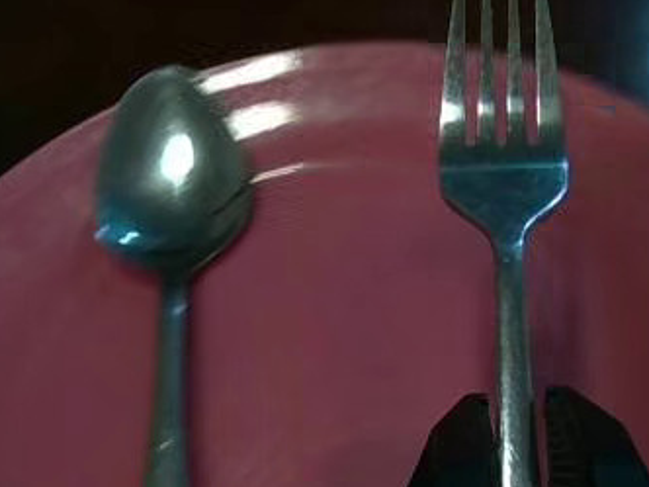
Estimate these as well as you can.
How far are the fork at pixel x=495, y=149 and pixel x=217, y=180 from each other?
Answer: roughly 8.6 cm
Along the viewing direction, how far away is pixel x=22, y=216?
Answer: Roughly 21.1 cm from the viewpoint.
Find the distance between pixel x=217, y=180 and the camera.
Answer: Close to 20.3 cm.
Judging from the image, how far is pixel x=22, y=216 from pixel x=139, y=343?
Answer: Around 4.8 cm, point to point.
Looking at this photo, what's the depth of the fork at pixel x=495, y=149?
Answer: That's 13.6 cm.
